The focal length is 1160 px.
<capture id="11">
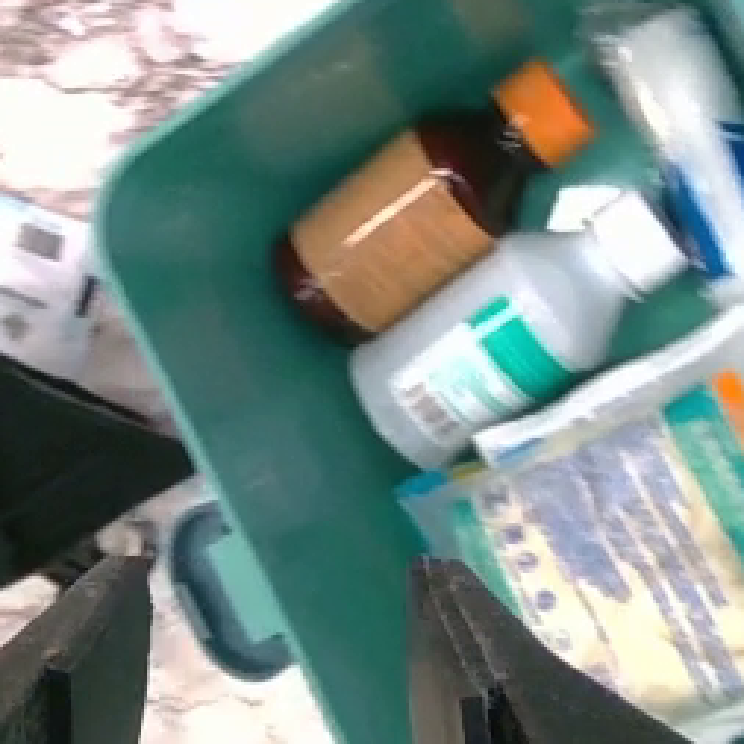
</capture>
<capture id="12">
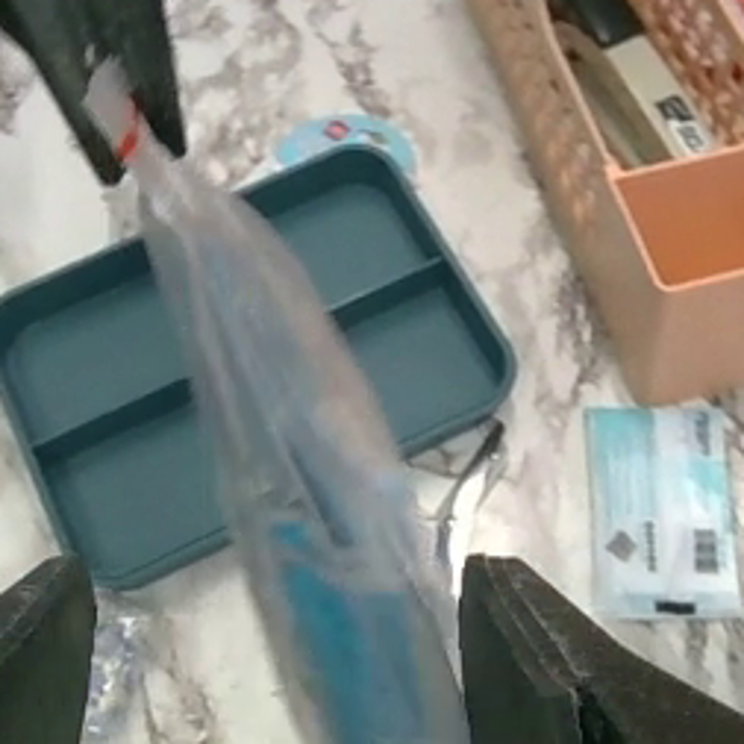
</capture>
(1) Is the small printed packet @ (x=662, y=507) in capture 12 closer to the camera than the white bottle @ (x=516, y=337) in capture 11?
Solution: no
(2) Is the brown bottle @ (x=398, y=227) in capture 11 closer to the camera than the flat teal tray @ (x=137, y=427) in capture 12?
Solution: yes
